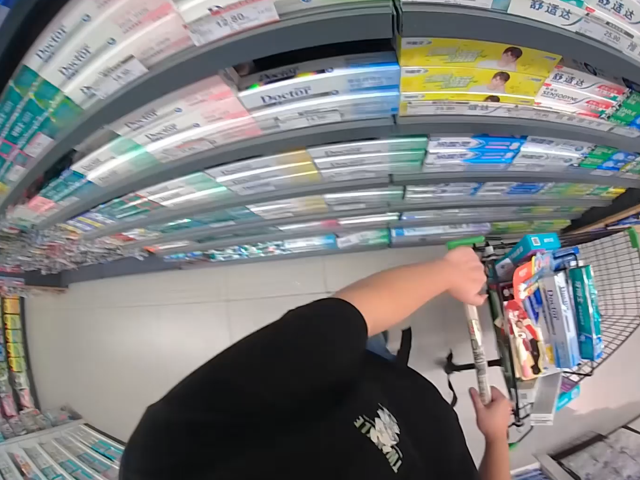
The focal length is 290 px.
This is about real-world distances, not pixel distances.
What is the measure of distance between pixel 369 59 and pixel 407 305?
346mm

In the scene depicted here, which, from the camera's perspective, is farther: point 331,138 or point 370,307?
point 331,138

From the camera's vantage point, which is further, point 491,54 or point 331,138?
point 331,138

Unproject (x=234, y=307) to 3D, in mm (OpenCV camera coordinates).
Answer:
(-518, 394, 1634)

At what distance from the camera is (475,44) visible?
26.0cm

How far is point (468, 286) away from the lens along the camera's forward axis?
0.49 meters

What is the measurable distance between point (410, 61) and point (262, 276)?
1481mm

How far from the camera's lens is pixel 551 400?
16.83 inches

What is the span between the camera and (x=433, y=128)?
0.48 m

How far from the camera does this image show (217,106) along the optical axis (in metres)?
0.39

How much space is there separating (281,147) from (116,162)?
37.1 cm

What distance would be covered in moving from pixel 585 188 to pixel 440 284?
2.695 feet

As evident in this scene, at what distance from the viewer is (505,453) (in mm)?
356

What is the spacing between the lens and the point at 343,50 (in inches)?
13.83

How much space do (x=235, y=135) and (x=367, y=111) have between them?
0.23 metres

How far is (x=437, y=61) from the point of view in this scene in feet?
1.00

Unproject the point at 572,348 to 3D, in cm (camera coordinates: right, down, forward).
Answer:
(57.4, 24.1, 43.2)

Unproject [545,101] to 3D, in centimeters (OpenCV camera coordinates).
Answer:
(37.3, -25.2, 33.7)

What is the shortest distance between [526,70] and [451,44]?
129 mm

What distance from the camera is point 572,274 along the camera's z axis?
1.617ft
